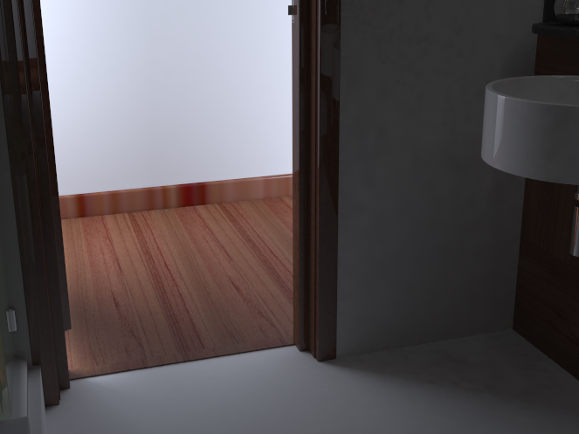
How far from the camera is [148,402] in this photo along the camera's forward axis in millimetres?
2134

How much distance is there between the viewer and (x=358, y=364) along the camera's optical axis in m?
2.33

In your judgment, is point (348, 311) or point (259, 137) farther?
point (259, 137)

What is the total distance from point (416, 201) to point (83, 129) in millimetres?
1800

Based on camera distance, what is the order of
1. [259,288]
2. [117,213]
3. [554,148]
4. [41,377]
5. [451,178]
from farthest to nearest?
[117,213] → [259,288] → [451,178] → [41,377] → [554,148]

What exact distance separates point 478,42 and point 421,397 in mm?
999

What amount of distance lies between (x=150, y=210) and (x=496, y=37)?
6.52 ft

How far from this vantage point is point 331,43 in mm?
2038

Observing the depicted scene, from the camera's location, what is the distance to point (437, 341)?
245 centimetres

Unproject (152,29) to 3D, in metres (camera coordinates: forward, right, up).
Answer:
(3.42, -0.61, 0.84)

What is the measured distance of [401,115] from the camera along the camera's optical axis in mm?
2170

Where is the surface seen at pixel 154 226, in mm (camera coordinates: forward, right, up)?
(3449, -605, -43)

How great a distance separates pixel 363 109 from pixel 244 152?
5.47 feet

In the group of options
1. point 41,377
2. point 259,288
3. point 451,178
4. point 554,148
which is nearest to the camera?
point 554,148

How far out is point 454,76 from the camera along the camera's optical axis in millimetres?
2184

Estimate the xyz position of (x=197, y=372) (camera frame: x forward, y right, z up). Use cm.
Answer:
(228, -27, -45)

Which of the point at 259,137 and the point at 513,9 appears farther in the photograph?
the point at 259,137

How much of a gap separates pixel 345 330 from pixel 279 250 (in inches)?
35.1

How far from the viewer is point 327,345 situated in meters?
2.33

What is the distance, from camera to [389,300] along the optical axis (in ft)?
7.72

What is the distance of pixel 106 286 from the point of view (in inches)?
112

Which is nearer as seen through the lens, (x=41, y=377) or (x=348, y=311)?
(x=41, y=377)

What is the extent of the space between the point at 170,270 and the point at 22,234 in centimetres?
108
